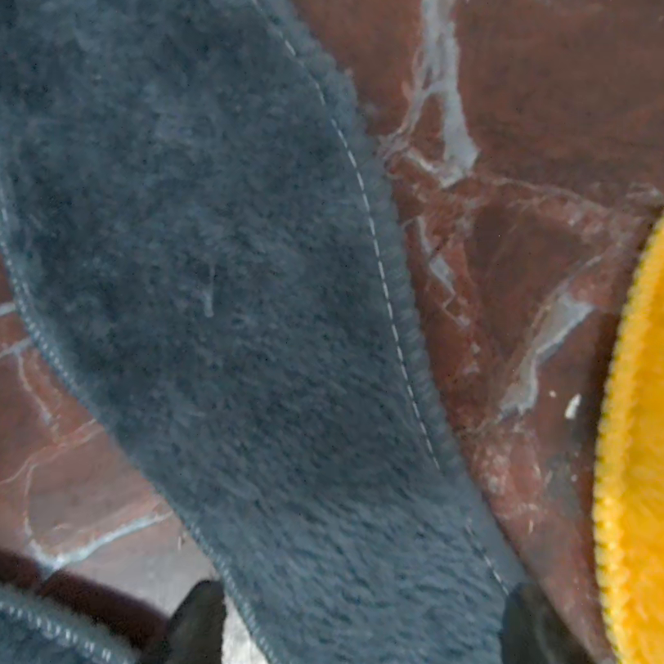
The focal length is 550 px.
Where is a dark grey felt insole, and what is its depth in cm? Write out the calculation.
Pixel: (184, 183)
Endpoints: (65, 382), (405, 265)
Size in pixels = √((405 − 65)² + (382 − 265)²) = 360 px
True size ≈ 8.0 cm
Depth = focal length × true size ÷ size in pixels = 550 × 8.0 ÷ 360 = 12.2 cm
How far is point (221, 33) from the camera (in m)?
0.12
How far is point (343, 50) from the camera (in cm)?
12.2
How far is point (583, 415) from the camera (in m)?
0.13
